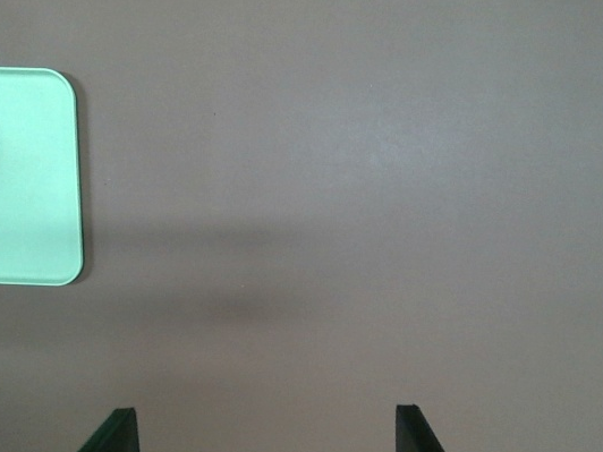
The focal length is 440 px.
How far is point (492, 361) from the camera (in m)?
0.567
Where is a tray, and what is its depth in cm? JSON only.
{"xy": [5, 163], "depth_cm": 54.3}
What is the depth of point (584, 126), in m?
0.517
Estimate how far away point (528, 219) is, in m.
0.536
